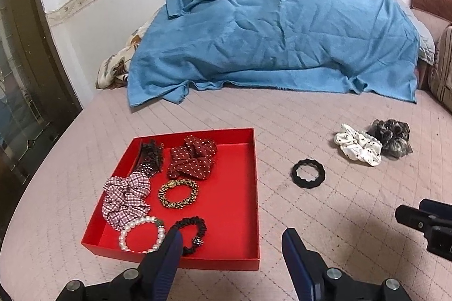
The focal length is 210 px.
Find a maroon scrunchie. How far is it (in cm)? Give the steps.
Position in the image: (192, 160)
Edges: (170, 155), (214, 162)
Span in pixels = √((214 - 170)² + (162 - 155)²) = 45 px
Actual span ≈ 7.2 cm
Distance from the camera = focal length × actual span / span in pixels = 210 × 7.2 / 45 = 33.6 cm
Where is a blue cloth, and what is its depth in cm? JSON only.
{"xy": [296, 30], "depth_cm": 45.3}
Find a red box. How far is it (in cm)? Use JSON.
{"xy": [226, 203], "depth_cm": 29.3}
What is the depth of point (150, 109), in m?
0.528
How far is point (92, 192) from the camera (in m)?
0.341
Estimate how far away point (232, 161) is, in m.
0.351
